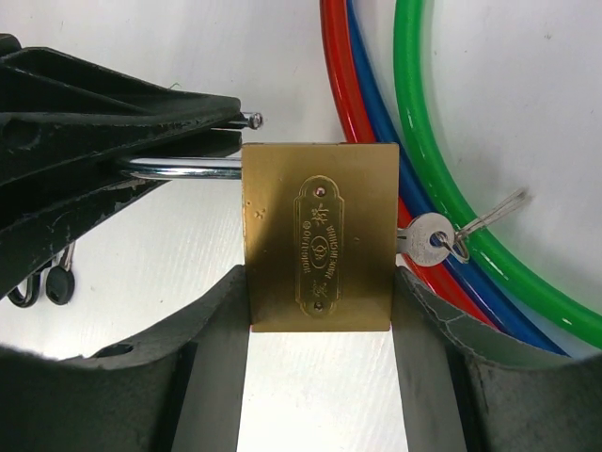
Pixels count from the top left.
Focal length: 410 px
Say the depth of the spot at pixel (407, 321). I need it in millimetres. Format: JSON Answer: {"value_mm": 118}
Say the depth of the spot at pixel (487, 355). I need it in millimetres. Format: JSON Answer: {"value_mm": 68}
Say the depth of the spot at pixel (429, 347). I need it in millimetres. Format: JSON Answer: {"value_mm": 92}
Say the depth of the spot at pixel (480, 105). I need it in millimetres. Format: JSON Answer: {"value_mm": 171}
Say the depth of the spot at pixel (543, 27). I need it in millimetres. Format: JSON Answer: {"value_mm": 157}
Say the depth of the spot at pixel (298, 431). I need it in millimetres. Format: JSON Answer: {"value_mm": 225}
